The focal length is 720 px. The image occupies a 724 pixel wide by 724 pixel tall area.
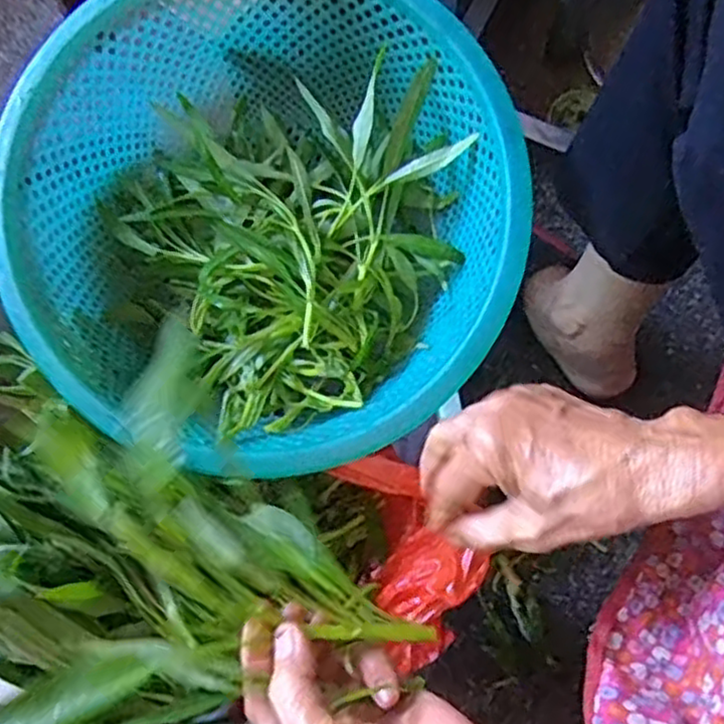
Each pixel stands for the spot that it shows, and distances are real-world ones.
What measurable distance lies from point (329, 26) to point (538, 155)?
279mm

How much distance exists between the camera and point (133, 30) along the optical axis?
495mm

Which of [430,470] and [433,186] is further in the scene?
[433,186]

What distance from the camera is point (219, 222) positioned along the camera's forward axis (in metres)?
0.535

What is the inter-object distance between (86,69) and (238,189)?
127mm

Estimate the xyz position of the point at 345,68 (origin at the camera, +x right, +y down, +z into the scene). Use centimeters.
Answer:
(-1.2, -22.0, 54.3)

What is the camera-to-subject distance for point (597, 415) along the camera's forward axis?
340mm

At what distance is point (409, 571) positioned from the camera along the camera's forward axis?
51.0cm

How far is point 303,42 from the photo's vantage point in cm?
52.8

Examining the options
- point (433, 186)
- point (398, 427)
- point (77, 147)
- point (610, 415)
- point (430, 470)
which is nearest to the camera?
point (610, 415)

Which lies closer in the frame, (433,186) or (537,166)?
(433,186)

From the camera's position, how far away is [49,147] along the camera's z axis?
49.6cm

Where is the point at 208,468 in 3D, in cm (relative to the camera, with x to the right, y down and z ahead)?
(-9.6, 6.6, 45.2)

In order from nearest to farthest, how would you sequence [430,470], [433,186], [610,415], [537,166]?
[610,415] < [430,470] < [433,186] < [537,166]

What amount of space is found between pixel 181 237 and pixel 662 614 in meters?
0.423

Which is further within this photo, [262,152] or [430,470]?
[262,152]

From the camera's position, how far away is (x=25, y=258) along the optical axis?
481mm

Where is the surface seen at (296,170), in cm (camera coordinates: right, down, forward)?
(-5.0, -14.5, 54.7)

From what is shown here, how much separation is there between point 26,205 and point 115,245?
8.9 centimetres

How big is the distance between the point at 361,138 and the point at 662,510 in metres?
0.333

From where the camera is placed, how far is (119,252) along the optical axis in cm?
57.2

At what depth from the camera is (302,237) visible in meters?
0.529

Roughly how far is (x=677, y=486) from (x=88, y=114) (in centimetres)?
44.6
